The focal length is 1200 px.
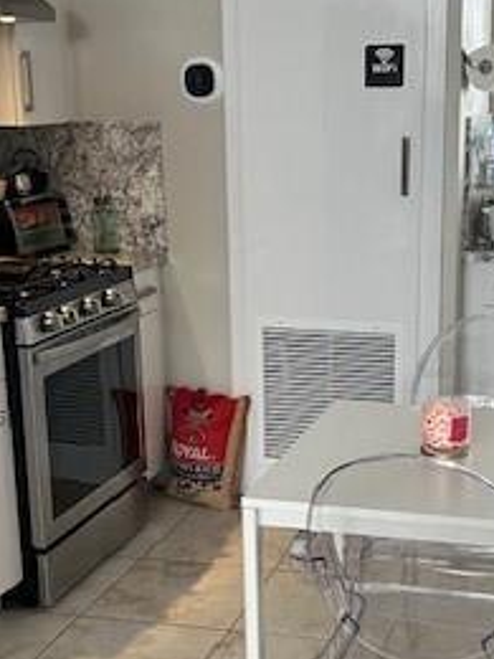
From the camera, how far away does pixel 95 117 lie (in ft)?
14.6

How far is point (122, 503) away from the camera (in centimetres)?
400

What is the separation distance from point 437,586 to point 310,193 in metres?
2.04

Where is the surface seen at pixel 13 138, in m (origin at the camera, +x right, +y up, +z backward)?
(-0.85, 0.70, -4.53)

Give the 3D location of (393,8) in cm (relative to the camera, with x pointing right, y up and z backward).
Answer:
(49, 105, -401)

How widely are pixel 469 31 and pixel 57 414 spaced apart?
6.21 feet

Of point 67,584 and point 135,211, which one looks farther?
point 135,211

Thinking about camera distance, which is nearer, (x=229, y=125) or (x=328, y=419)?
(x=328, y=419)

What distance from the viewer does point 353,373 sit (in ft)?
14.1

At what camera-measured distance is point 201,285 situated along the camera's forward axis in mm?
4420

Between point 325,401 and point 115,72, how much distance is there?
1.40 m

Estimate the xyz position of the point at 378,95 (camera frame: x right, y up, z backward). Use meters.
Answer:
(0.44, 0.78, -4.06)

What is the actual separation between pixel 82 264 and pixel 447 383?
137cm

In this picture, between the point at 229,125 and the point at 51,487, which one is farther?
the point at 229,125

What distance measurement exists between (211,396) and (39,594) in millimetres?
1150

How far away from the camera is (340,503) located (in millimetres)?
2129

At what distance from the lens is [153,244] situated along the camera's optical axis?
14.6 feet

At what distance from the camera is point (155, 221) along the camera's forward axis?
174 inches

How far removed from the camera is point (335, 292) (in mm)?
4259

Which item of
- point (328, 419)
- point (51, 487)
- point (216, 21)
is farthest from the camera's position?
point (216, 21)

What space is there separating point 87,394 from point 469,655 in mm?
1846

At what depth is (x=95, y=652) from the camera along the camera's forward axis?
326 cm

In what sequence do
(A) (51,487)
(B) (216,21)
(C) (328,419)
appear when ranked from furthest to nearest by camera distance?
1. (B) (216,21)
2. (A) (51,487)
3. (C) (328,419)
